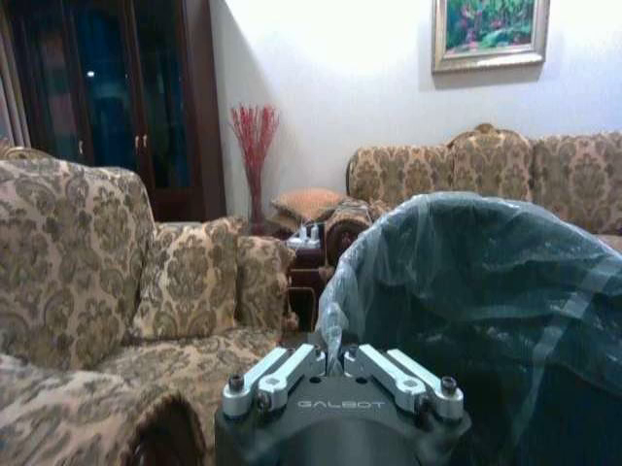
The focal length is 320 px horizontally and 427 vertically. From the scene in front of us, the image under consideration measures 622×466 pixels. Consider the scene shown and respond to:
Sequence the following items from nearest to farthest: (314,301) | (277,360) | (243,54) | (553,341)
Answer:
(277,360), (553,341), (314,301), (243,54)

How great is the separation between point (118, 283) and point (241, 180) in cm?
170.5

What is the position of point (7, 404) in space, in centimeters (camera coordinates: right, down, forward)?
(-54.3, 22.4, 55.4)

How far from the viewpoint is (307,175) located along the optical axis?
9.069ft

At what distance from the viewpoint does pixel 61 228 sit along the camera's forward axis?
3.517 feet

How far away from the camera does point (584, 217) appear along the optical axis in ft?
6.845

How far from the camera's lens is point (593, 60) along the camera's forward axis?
230.5 centimetres

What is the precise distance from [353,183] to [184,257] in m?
1.423

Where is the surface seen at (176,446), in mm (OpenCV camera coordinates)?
(-305, 346, 685)

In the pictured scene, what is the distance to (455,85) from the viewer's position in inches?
97.46

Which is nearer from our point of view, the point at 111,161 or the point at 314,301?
the point at 314,301

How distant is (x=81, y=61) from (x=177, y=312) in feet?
7.260

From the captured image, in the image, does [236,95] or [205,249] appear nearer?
[205,249]

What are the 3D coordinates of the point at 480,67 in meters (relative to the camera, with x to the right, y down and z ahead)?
(1.264, -0.966, 2.405)

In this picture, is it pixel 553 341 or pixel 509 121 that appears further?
pixel 509 121

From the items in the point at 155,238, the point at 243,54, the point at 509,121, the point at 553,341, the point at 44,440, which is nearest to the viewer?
the point at 553,341

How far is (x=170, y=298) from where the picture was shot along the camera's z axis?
1278 millimetres

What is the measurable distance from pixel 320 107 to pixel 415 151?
33.26 inches

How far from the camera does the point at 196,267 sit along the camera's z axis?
1.302 metres

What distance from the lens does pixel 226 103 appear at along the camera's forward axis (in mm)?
2778

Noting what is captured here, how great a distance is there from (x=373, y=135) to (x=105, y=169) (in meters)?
1.928

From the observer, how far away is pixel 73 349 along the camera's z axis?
104.3 centimetres

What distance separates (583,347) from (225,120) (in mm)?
2889
